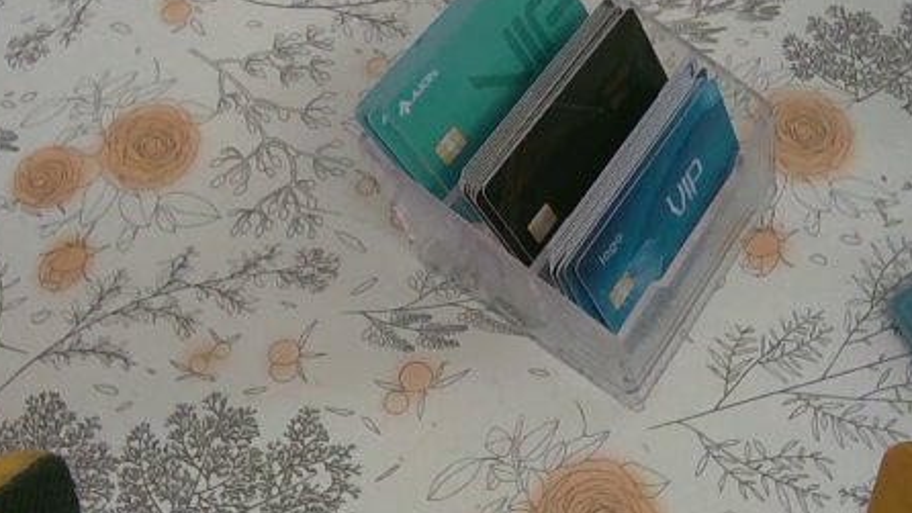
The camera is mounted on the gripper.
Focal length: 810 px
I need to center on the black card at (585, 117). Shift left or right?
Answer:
Right.
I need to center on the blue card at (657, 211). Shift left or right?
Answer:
Right.
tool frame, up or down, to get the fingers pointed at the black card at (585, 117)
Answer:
Down.
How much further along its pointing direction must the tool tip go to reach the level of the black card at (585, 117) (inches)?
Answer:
7.1 inches.
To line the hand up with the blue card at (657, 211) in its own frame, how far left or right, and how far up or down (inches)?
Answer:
Right by 2.5 inches and down by 1.9 inches.
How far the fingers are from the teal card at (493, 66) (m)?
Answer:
0.190 meters.
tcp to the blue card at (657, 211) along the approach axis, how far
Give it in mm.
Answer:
166 millimeters.
